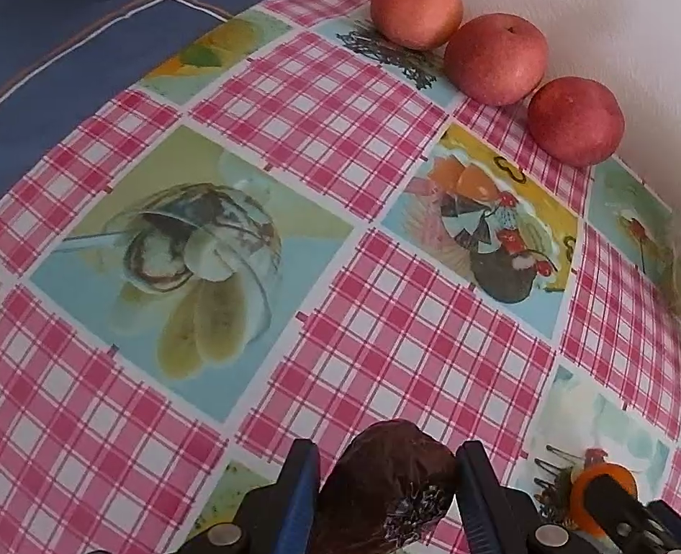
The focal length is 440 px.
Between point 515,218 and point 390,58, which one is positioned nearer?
point 515,218

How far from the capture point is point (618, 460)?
203 millimetres

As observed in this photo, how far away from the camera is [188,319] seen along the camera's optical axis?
0.18 m

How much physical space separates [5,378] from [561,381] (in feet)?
0.89

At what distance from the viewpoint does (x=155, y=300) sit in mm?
178

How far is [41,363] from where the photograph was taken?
152 mm

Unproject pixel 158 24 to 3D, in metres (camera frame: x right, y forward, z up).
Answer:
(-0.133, 0.262, 0.184)

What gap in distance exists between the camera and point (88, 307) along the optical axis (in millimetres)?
168

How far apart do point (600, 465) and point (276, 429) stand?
0.529 feet

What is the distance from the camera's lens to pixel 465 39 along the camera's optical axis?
0.28 metres

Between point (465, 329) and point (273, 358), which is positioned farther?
point (465, 329)

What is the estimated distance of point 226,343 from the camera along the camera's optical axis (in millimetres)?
179

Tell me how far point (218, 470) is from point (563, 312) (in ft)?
0.67

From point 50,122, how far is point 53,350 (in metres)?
0.14

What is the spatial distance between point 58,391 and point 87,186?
0.10 metres

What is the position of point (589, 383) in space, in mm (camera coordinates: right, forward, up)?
(142, 218, -58)

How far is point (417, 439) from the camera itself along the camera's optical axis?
10.7cm

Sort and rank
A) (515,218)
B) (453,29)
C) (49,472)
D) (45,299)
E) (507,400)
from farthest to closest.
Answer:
(453,29), (515,218), (507,400), (45,299), (49,472)

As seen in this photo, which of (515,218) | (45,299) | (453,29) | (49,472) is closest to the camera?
(49,472)

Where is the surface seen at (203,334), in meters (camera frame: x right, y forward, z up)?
(-0.058, 0.178, -0.023)

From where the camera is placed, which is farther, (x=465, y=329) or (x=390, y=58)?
(x=390, y=58)

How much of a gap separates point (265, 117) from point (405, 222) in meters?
0.10

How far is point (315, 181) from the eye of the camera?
0.23 m
